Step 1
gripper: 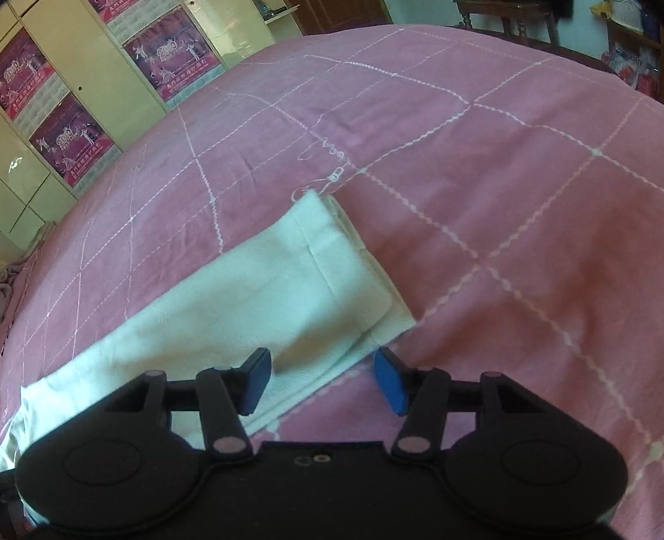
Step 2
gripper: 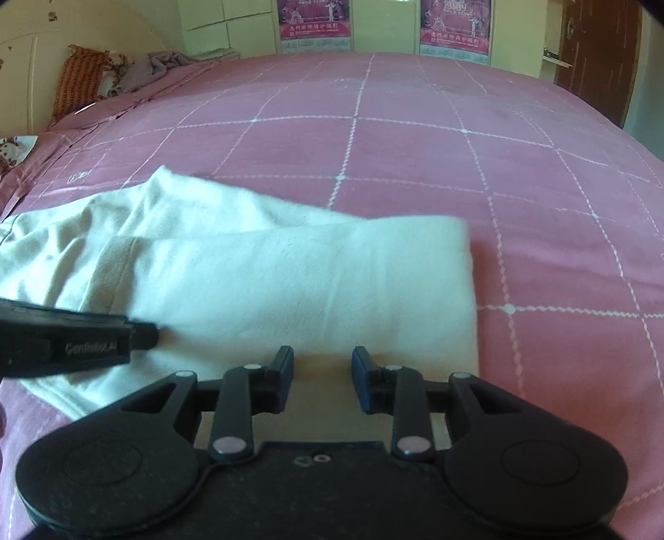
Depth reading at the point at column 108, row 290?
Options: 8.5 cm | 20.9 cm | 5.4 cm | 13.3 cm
20.9 cm
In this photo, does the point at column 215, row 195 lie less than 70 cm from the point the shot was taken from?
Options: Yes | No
Yes
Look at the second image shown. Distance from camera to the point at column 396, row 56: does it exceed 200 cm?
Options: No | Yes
No
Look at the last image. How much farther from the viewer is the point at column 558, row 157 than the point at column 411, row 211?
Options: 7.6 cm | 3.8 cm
7.6 cm
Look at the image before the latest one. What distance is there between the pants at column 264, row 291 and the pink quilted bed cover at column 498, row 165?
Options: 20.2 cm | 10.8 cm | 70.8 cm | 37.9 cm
20.2 cm
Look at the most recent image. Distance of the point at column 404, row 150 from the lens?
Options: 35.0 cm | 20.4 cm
35.0 cm
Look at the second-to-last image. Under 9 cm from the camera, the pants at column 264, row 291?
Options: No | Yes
No
